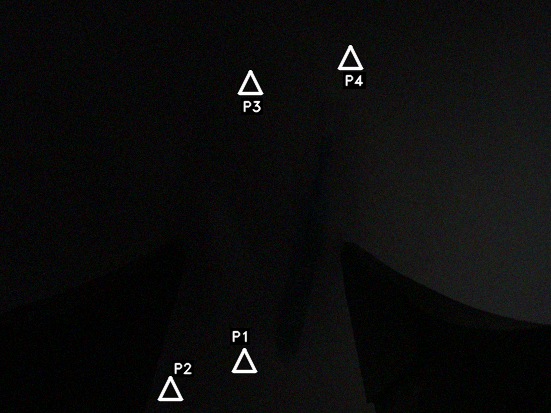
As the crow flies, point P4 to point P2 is 7 inches.
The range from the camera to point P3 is 5 inches.
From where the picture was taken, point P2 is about 7 inches away.
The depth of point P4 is 5 inches.
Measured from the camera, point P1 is 7 inches away.
